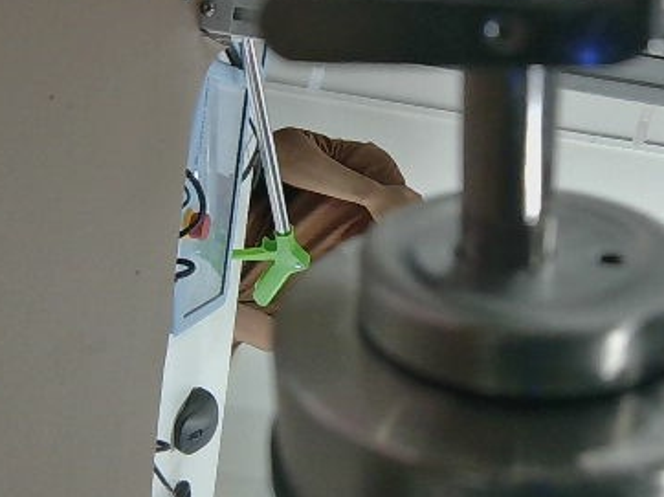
Checking: how far is the spot at 400,420 from the spot at 107,10 in centimetres?
34.6
What distance separates the spot at 55,123 from the camera in centimetres?
40.4
Give the depth of the spot at 266,22 relative to the camera. Report lengths in centimetres.
17.1
Please identify which of the spot at 296,17 and the spot at 37,389 is nearest the camera.
spot at 296,17
Compare the depth of the spot at 400,420 and the spot at 132,430; which is closer to the camera?
spot at 400,420
Does the spot at 107,10 sit beyond the 80 cm mark from the camera?
nope
